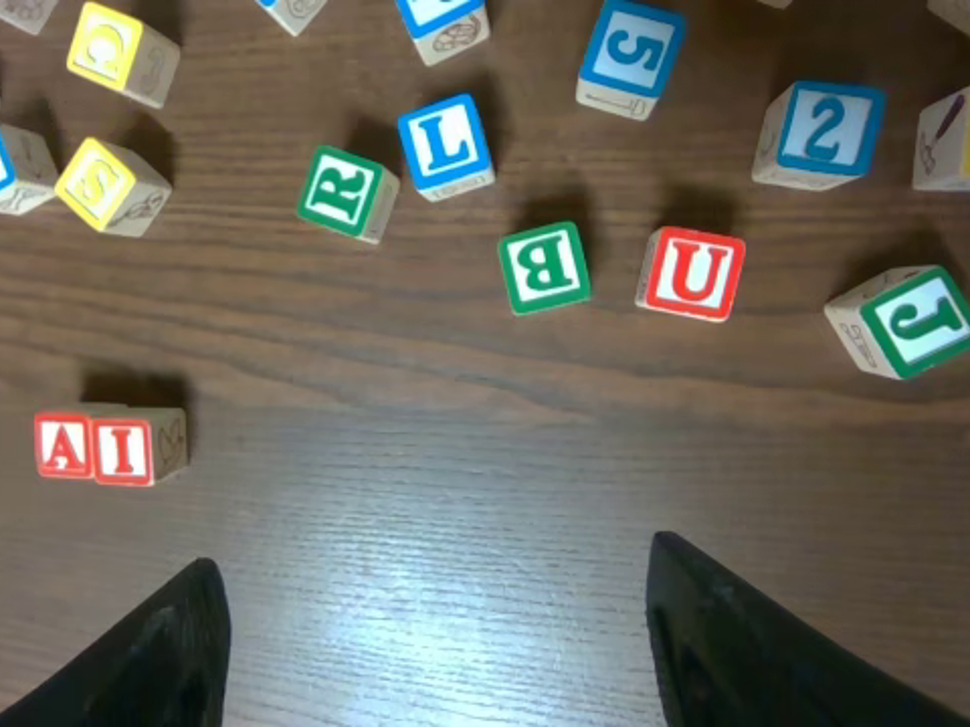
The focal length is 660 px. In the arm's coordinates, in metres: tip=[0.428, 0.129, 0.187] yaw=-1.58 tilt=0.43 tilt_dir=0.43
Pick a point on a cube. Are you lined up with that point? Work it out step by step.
Cube: pixel (904, 322)
Going straight down, the gripper lands at: (504, 421)
Offset right in the picture: about 0.141 m
Offset up in the picture: about 0.043 m
Picture right, in the arm's axes = (cos(yaw), sin(yaw)) = (cos(-1.58), sin(-1.58)) = (-0.009, -1.000)
Picture up, in the arm's axes = (-sin(yaw), cos(yaw)) = (1.000, -0.009)
Move = offset right * picture right + offset up * picture up = 0.141 * (-0.009, -1.000) + 0.043 * (1.000, -0.009) = (0.042, -0.141) m
Target = tip + move = (0.428, 0.129) + (0.042, -0.141) = (0.470, -0.012) m
Length of the move = sqrt(0.042^2 + (-0.141)^2) = 0.147 m
Lined up (within 0.02 m)? 0.147 >= 0.02, so no
